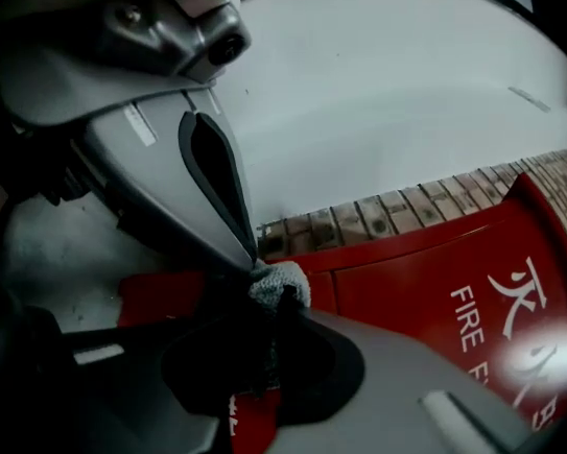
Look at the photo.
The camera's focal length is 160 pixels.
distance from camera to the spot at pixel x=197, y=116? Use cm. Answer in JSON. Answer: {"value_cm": 6}
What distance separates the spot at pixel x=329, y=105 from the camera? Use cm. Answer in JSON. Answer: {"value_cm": 30}
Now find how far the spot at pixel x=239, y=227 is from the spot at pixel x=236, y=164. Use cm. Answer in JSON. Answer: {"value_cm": 4}
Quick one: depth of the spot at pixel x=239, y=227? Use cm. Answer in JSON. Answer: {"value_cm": 9}
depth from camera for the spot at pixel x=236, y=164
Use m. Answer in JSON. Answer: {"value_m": 0.09}
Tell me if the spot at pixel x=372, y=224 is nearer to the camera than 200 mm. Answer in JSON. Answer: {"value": false}
